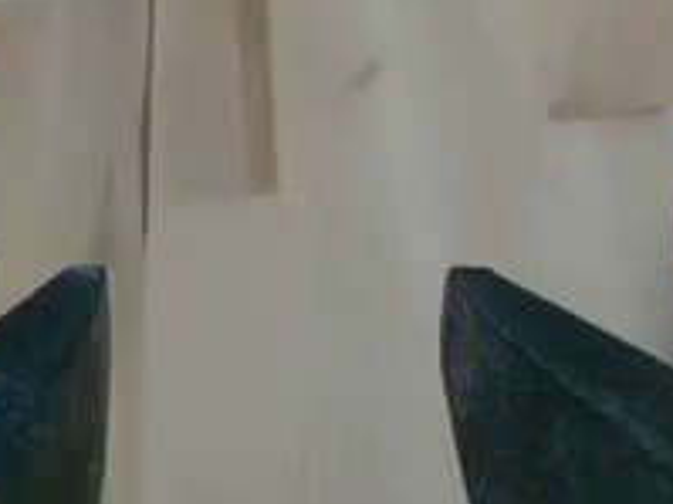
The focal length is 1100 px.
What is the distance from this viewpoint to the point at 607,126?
1.157 feet

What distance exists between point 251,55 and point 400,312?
11.5 cm

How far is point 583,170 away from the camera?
0.346 metres

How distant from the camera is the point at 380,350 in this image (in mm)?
325

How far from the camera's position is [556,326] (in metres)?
0.095

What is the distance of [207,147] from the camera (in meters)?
0.370

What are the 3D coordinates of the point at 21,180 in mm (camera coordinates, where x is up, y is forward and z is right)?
(25, 373, -110)

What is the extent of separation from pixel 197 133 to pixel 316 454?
122 millimetres

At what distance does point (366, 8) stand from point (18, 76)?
0.434 feet

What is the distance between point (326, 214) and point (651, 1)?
132 millimetres

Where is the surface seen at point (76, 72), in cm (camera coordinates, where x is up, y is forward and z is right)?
(6.7, 39.6, -9.7)

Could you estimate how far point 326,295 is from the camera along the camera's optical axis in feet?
1.099

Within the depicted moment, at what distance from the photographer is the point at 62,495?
0.085 meters

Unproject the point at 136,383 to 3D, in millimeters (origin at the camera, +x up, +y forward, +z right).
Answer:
(-39, 328, -60)

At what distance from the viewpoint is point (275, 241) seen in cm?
34.7

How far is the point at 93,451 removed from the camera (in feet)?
0.319

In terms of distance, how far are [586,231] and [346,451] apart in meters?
0.096

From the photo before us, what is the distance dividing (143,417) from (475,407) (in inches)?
9.21
